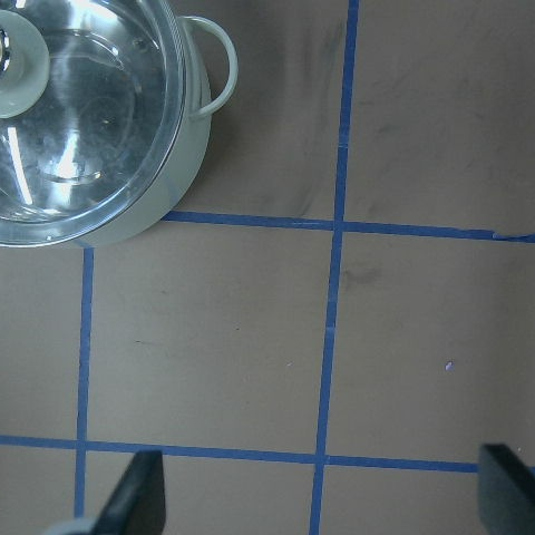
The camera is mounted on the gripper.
The gripper's remaining advance to be level with the pot at [159, 190] is 257 millimeters.
To center the pot at [159, 190] on the tool axis, the gripper moves 107 millimeters to the left and 96 millimeters up.
